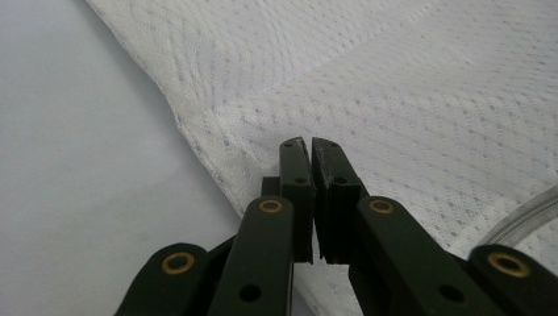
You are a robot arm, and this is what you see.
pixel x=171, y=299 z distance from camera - 1.9 in.
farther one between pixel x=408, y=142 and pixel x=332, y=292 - Pixel x=408, y=142.
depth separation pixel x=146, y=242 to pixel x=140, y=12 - 0.9 in.
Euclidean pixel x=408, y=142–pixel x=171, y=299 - 4.8 in.
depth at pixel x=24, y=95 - 3.8 in.
